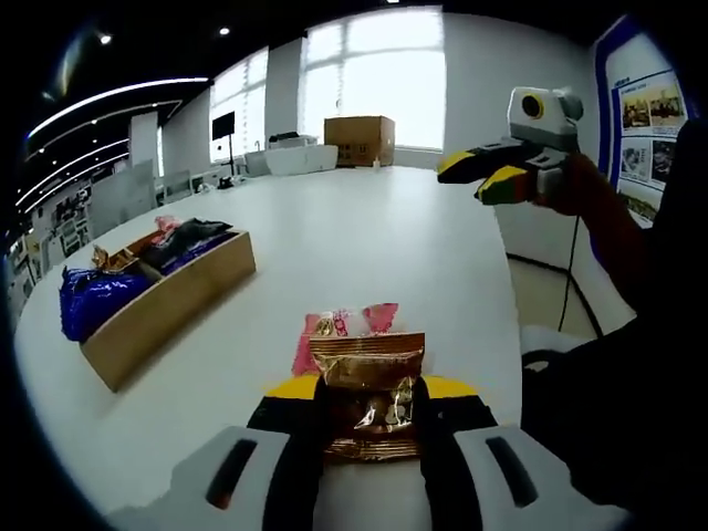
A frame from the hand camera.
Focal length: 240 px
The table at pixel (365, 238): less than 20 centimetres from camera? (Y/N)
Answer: N
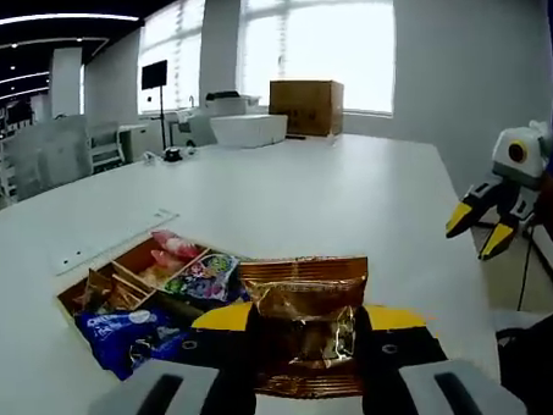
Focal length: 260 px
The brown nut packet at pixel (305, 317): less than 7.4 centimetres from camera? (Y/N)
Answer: N
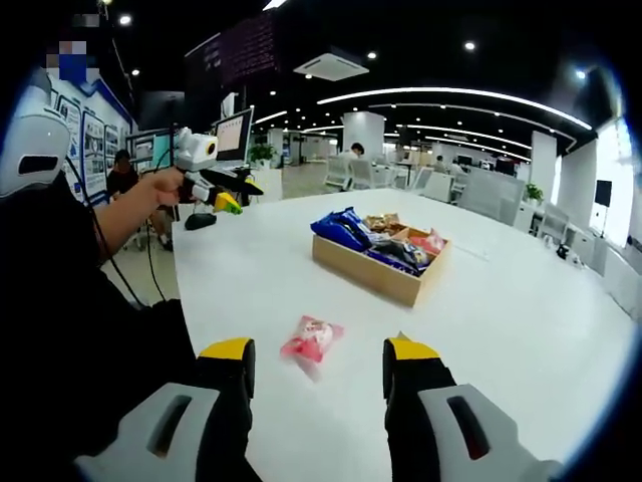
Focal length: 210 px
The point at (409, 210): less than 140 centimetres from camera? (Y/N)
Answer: Y
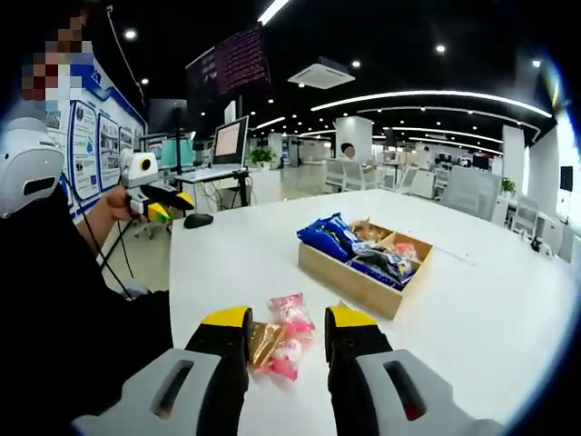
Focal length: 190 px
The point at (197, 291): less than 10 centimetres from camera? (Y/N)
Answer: N
